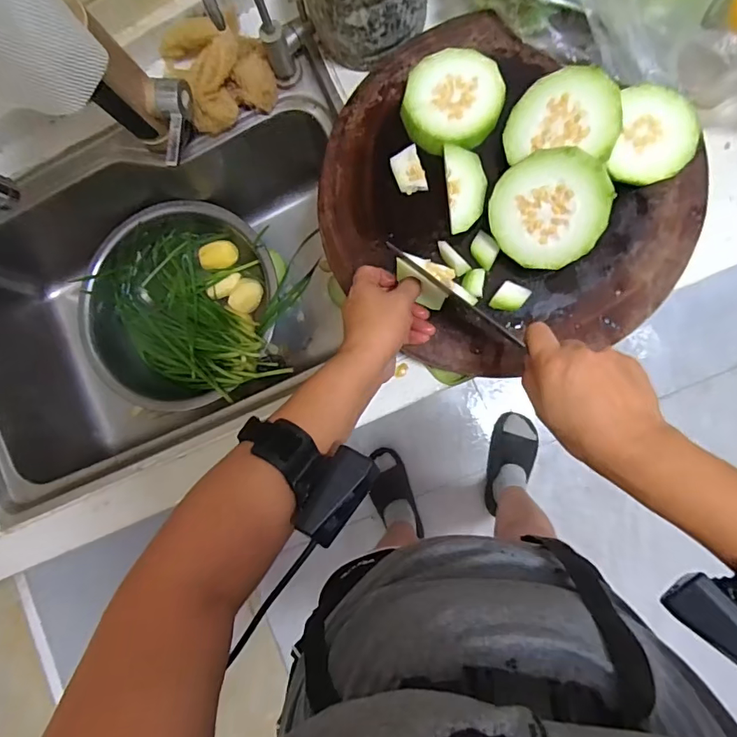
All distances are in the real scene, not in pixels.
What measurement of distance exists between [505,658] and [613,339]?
1.084ft

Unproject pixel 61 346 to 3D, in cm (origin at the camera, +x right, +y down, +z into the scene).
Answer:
(-53.3, -3.9, 80.2)

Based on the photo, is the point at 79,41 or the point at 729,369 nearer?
the point at 79,41

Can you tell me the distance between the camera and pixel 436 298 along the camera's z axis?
498 mm

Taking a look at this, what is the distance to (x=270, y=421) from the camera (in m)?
0.368

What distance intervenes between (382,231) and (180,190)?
396 millimetres

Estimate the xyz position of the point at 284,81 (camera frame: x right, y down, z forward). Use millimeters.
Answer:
(-107, -361, 598)

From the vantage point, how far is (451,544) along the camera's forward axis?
17.37 inches

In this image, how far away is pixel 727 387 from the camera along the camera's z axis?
1325 millimetres

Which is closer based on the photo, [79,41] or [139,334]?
[79,41]

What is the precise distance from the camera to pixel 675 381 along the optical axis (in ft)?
4.398

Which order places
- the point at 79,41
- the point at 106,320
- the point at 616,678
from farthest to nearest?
the point at 106,320, the point at 79,41, the point at 616,678

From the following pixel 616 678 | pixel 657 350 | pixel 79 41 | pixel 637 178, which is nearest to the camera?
pixel 616 678

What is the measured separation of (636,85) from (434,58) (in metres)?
0.197

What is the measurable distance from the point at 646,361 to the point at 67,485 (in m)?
1.354

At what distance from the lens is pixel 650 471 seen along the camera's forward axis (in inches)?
13.20

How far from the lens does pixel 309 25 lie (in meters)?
0.560

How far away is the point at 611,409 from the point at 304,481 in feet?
0.749

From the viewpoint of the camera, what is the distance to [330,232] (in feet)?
1.747

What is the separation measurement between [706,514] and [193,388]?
0.682m

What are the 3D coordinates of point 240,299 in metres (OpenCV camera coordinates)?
(-0.206, -0.111, 0.756)

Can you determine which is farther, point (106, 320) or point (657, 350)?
point (657, 350)

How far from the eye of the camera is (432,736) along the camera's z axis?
0.217 metres
